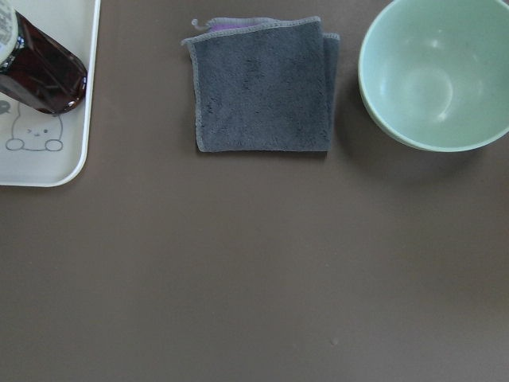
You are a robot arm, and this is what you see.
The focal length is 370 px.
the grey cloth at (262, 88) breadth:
13.2 cm
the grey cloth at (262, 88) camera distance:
34.2 cm
